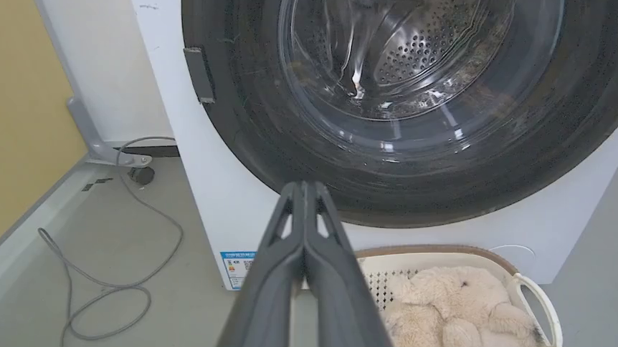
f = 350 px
The spot at (x=483, y=333) further away than the spot at (x=579, y=21)?
Yep.
How far from the camera would you say the perforated steel drum near (x=423, y=44) is? [centimetres] Roughly is fine. Number only.
43
Check if the spot at (x=0, y=171) is closer to camera than the spot at (x=543, y=79).
Nope.
Could you tell me how far apart the perforated steel drum near (x=423, y=44) and the spot at (x=142, y=109) really are? [centimetres] Roughly is fine. Number only.
91
